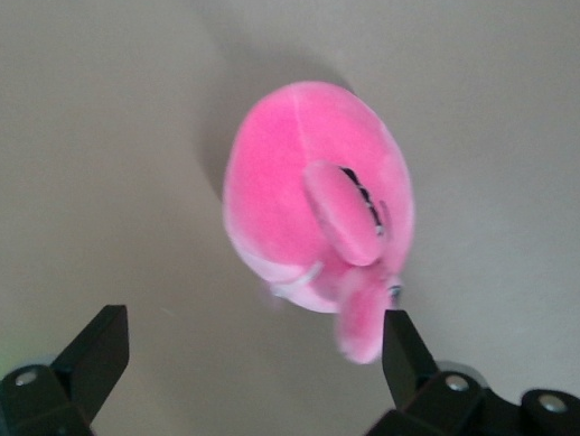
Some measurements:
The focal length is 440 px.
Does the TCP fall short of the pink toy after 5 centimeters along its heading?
Yes

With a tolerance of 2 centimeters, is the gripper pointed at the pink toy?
No

